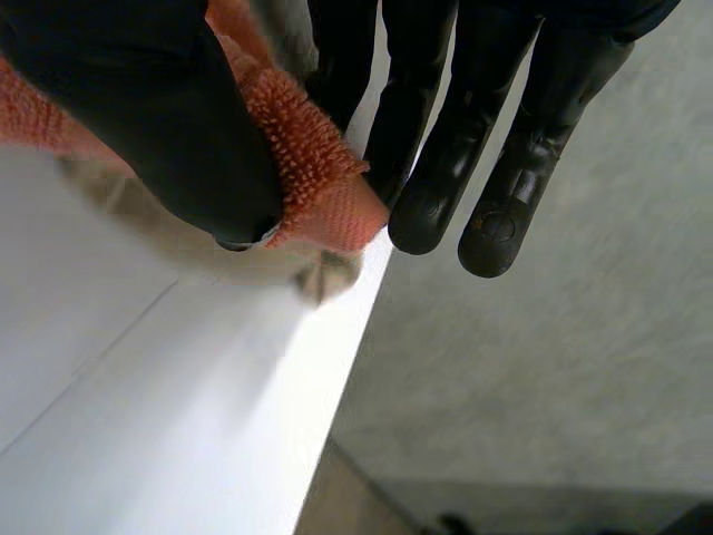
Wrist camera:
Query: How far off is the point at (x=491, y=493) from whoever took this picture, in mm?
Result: 1154 mm.
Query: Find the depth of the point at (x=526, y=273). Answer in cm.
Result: 76.5 cm.
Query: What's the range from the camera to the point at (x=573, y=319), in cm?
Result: 79.1 cm.
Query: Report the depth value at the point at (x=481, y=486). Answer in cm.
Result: 115.1 cm.
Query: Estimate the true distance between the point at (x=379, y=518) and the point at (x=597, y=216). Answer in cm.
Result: 108.9 cm.
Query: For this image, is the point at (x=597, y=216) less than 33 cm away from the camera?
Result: Nope.
